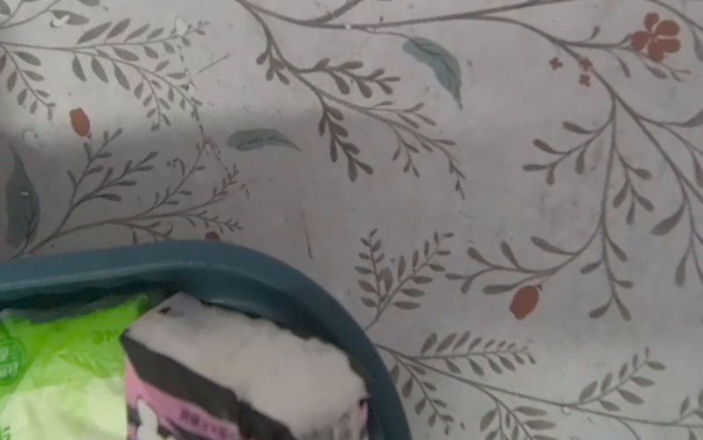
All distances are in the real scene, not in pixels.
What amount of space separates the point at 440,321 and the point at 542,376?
0.117 feet

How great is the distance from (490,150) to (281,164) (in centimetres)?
7.0

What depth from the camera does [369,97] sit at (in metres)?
0.199

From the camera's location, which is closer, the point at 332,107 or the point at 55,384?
the point at 55,384

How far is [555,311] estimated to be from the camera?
20.3 centimetres

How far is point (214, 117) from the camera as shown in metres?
0.194

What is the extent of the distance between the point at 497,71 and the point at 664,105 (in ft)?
0.182

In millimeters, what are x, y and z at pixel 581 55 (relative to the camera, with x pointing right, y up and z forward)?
(76, 53, 207)

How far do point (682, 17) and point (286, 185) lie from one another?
144mm

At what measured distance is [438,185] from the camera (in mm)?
200

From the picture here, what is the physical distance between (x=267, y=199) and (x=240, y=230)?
0.042ft

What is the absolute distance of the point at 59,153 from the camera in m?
0.188

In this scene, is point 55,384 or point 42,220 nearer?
point 55,384

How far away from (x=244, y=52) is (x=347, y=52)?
35 mm

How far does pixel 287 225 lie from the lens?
0.640ft

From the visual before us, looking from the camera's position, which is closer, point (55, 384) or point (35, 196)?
point (55, 384)

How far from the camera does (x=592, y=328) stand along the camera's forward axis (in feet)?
0.671

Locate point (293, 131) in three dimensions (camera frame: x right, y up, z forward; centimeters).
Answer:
(-2.0, 2.8, 19.6)

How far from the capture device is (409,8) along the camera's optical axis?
0.660 ft

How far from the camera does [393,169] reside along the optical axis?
199 mm

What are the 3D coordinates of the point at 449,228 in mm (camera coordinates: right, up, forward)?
(31, -2, 200)
